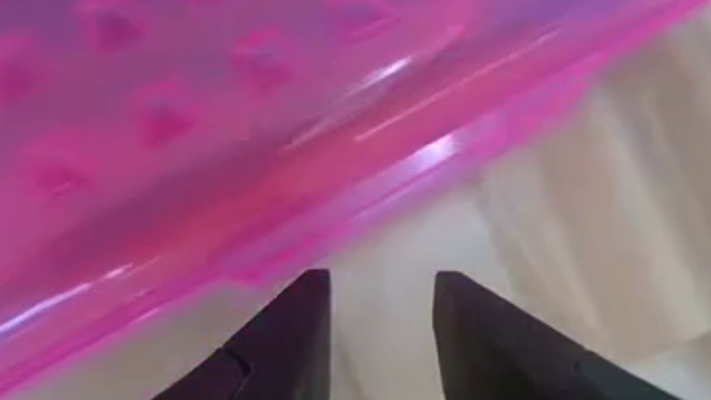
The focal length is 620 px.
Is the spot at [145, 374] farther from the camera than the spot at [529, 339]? Yes
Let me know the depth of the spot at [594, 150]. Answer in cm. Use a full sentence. The scene depth at the spot at [594, 150] is 16.5 centimeters.
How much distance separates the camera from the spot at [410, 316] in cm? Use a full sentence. Judging by eye, the spot at [410, 316] is 15.3 centimeters from the camera.
